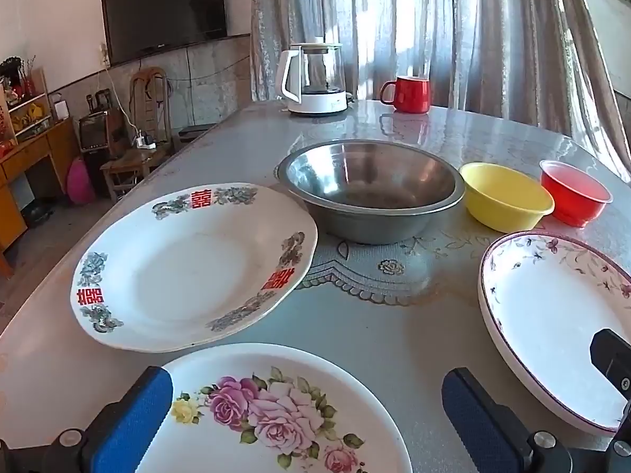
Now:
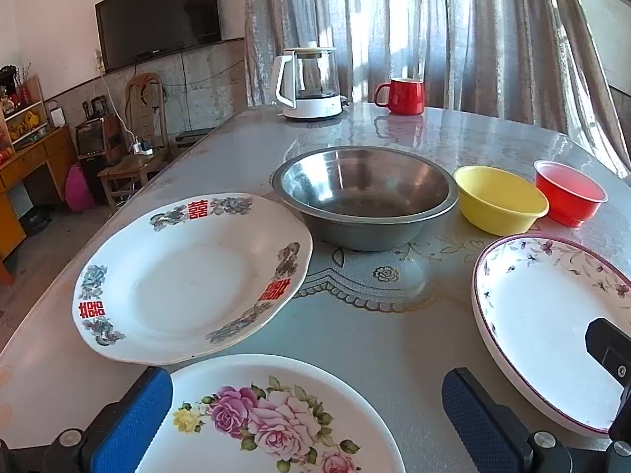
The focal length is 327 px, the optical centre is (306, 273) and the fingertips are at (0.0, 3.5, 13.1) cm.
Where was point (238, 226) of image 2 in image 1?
[242, 216]
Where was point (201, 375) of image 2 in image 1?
[201, 364]
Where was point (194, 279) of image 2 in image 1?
[195, 268]
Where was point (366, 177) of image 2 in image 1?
[372, 171]
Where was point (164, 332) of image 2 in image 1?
[163, 321]
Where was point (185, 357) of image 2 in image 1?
[185, 345]
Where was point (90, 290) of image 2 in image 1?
[89, 277]
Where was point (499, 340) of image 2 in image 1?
[505, 335]
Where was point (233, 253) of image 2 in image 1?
[236, 243]
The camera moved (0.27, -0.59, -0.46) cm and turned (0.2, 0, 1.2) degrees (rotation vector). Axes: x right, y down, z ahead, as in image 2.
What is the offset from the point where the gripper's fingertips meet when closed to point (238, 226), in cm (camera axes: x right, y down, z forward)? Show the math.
In image 1: (242, 216)
Lens distortion: small
With the camera's turn undone = (242, 216) rotated by (-0.2, 0, -1.2) degrees = (241, 219)
Disparity in y = 219 − 226 = -7 px, too small to triangulate
Depth by eye ≈ 29.2 cm
Right of the camera = (x − centre x) × depth / focal length = (238 − 306) × 29.2 / 327 = -6.1 cm
Down from the camera = (y − centre y) × depth / focal length = (226 − 273) × 29.2 / 327 = -4.2 cm
Offset = (right, down, depth) − fingertips = (-6.1, -4.2, 29.2) − (0.0, 3.5, 13.1) = (-6.1, -7.7, 16.1) cm
Between the fingers? no
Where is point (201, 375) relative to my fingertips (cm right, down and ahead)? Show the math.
In image 1: (201, 364)
Lens distortion: small
With the camera's turn undone = (201, 364) rotated by (-0.2, 0, -1.2) degrees = (203, 367)
Disparity in y = 367 − 375 = -8 px, too small to triangulate
Depth by eye ≈ 17.1 cm
Right of the camera ≈ -5.9 cm
Down from the camera ≈ 5.7 cm
Offset = (right, down, depth) − fingertips = (-5.9, 5.7, 17.1) − (0.0, 3.5, 13.1) = (-5.9, 2.2, 4.0) cm
Between the fingers? no
